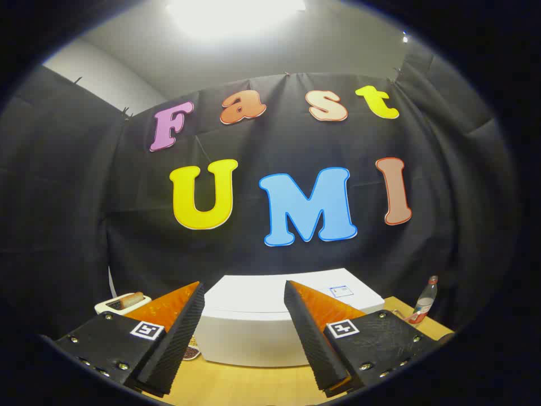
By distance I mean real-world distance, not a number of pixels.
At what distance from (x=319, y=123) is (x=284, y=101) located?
21.4cm

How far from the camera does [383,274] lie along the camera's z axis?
0.581m

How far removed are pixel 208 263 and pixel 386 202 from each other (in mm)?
730

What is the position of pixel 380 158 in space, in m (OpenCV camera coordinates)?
(0.450, -0.208, 0.632)

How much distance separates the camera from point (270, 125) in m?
0.720

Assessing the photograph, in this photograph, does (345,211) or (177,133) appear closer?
(345,211)

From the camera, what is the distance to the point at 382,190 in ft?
2.002

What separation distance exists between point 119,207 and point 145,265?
0.359 meters

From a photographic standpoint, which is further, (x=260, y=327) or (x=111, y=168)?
(x=111, y=168)

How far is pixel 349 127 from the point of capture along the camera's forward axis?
68.0cm

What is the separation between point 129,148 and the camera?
768mm

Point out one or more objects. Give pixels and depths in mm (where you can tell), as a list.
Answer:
- wooden table [242, 386]
- small white appliance [120, 304]: 331 mm
- red cap [433, 281]
- white microwave [253, 321]: 275 mm
- bright ceiling light [236, 14]

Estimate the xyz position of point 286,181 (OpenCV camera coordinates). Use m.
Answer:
(0.059, -0.087, 0.659)

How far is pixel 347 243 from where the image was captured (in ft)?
1.973

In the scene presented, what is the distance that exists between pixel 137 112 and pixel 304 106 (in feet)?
3.694

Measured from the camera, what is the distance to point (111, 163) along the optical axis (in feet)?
2.356

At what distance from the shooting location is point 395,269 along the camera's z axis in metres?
0.577

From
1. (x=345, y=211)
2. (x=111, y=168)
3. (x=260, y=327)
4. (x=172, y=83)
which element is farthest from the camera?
(x=172, y=83)
